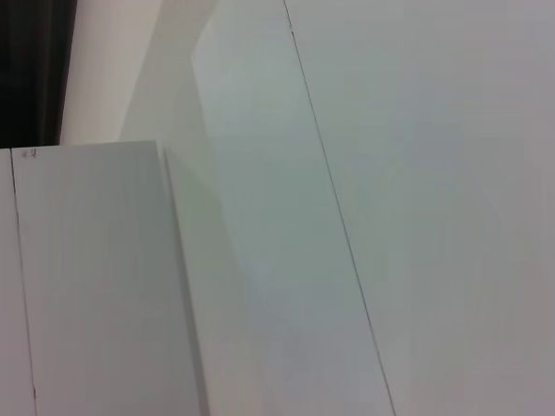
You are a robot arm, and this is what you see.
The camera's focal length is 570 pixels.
Query: How distant is the surface at (0, 184) from the surface at (148, 16) (m)?
Result: Around 0.54 m, point to point.
Query: Depth of the surface at (148, 16) minus depth of the surface at (425, 335) (m)?
Result: Roughly 0.85 m.
Query: The surface at (200, 36) and the surface at (99, 388): which one is nearer to the camera?
Result: The surface at (200, 36), by the look of it.
